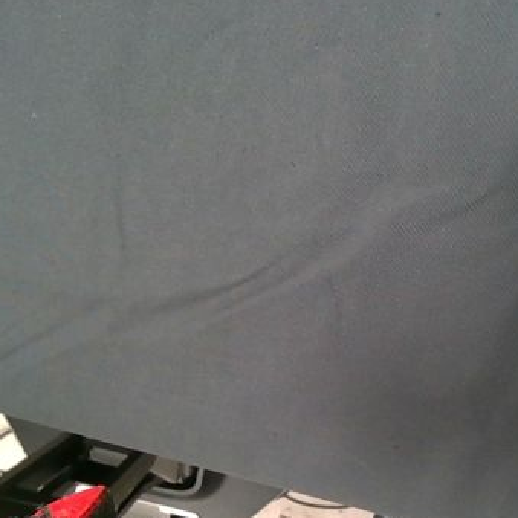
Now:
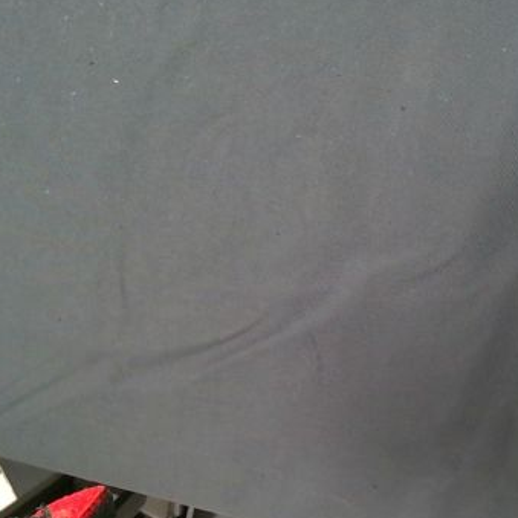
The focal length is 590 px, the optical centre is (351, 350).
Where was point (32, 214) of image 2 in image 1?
[19, 142]
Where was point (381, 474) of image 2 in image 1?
[403, 433]
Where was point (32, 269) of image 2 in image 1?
[21, 205]
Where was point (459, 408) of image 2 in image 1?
[490, 362]
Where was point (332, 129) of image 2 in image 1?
[355, 39]
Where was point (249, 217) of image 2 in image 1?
[261, 145]
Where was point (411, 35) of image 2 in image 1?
out of view
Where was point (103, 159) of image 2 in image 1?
[95, 77]
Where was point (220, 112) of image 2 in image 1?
[228, 19]
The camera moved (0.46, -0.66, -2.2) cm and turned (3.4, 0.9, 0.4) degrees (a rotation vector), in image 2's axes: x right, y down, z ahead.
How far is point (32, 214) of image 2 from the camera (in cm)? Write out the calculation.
In image 1: (19, 142)
Lens distortion: too large to triangulate
Depth ~ 22.3 cm
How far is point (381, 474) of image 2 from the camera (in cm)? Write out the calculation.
In image 1: (403, 433)
Lens distortion: small
Without the rotation = (403, 433) rotated by (-3.4, -0.9, -0.4) degrees = (395, 469)
Parallax in x = 395 - 381 = 14 px
Pixels from centre = 395 - 351 = 44 px
Depth = (focal length * move right - pixels from centre * move ahead) / parallax = (590 * 0.46 - 44 * (-2.2)) / 14 = (271.4 - (-96.8)) / 14 = 368.2 / 14 = 26.3 cm
